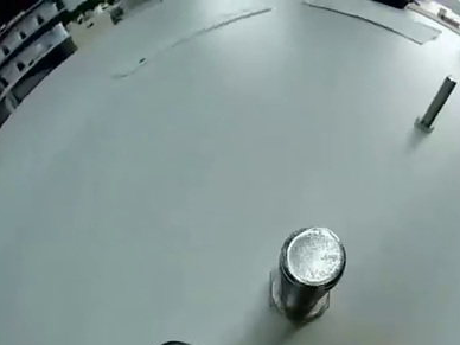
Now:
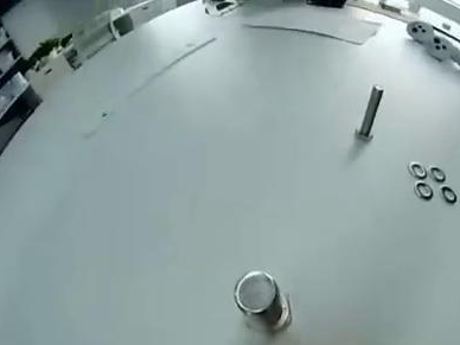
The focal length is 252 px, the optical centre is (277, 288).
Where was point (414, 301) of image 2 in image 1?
out of view
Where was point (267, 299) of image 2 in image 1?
[330, 267]
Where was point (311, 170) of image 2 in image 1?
[367, 145]
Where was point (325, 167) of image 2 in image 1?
[383, 147]
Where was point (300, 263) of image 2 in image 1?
[345, 244]
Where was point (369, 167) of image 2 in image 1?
[428, 158]
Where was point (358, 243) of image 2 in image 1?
[412, 235]
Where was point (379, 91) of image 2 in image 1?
[452, 83]
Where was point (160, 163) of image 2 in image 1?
[195, 109]
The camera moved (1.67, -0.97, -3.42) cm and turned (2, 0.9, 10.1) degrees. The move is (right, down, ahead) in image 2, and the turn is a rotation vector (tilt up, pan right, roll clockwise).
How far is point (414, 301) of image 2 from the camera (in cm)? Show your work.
Same point in image 1: out of view, so can't triangulate
Estimated depth ≈ 16.8 cm
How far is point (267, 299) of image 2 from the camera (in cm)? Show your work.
Same point in image 1: (330, 267)
Lens distortion: small
With the camera's turn undone = (330, 267) rotated by (-2, -0.9, -10.1) degrees = (322, 267)
Parallax in x = 322 - 267 = 55 px
Pixels from centre = 322 - 277 = 45 px
Depth = (focal length · move right - pixels from centre · move ahead) / parallax = (252 · 1.67 - 45 · (-3.42)) / 55 = (420.84 - (-153.9)) / 55 = 574.74 / 55 = 10.4 cm
